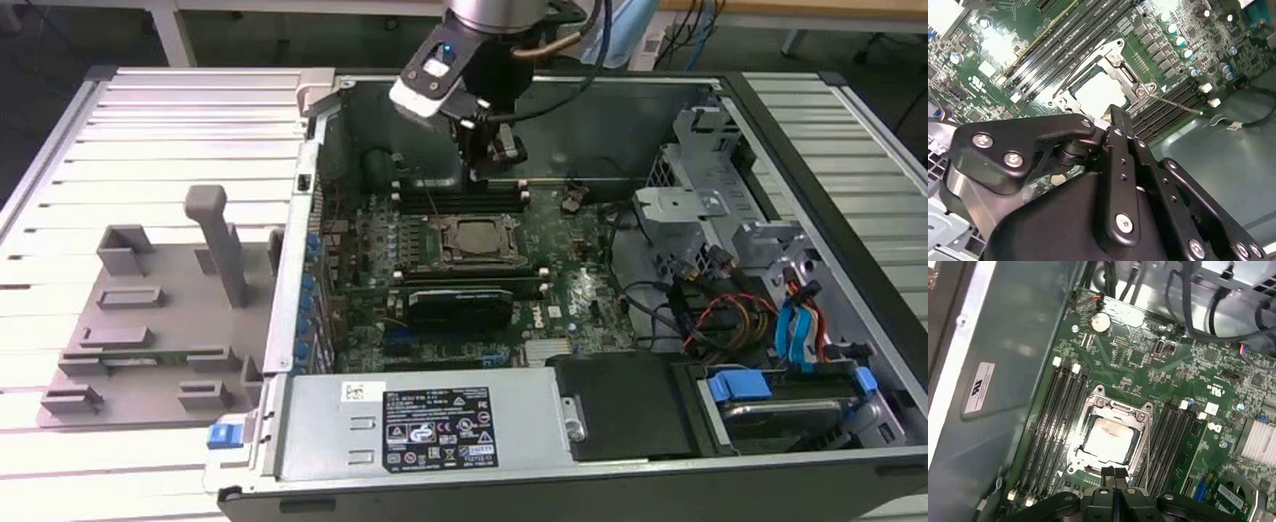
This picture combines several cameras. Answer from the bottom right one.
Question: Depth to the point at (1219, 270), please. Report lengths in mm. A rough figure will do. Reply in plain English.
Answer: The camera is separated from the point at (1219, 270) by 149 millimetres.

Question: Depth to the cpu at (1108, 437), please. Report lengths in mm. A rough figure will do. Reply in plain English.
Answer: The camera is separated from the cpu at (1108, 437) by 232 millimetres.

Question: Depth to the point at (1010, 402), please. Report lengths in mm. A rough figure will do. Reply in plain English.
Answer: The camera is separated from the point at (1010, 402) by 179 millimetres.

